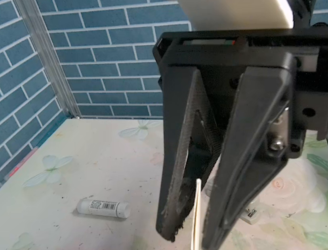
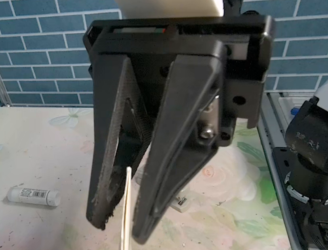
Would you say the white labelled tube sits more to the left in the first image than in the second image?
No
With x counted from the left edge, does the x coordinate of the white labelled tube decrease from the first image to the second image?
Yes
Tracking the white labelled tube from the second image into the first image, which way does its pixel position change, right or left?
Right
